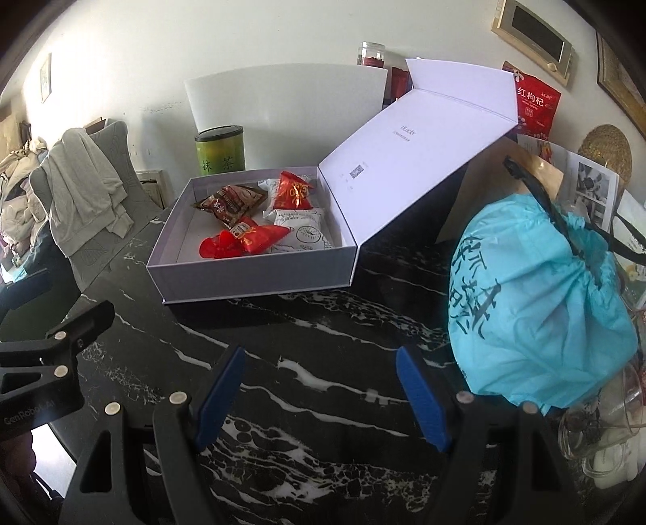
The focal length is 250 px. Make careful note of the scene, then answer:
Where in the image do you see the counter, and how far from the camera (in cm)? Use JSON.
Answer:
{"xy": [323, 347], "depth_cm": 23.2}

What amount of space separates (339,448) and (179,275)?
0.217 metres

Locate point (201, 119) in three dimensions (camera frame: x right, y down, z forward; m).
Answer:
(-0.225, -0.301, 0.356)

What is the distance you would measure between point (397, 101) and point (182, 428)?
1.491 ft

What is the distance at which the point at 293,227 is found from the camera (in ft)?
0.919

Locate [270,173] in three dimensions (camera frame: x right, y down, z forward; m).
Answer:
(-0.083, -0.177, 0.382)

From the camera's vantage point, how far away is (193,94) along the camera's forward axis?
0.305 meters

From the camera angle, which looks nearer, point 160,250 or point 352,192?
point 160,250

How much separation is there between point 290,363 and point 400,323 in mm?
123

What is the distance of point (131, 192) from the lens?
695 mm

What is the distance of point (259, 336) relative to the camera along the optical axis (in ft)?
0.771

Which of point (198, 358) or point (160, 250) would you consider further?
point (160, 250)

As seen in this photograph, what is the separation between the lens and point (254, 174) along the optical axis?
0.376 metres

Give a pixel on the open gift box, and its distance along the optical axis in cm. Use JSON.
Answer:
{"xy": [258, 278], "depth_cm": 25.0}

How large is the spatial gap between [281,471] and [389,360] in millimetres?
142

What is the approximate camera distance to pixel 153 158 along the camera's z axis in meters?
0.742

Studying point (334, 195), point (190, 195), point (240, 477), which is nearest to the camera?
point (240, 477)

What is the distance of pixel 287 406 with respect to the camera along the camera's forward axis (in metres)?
0.190

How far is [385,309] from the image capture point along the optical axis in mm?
267
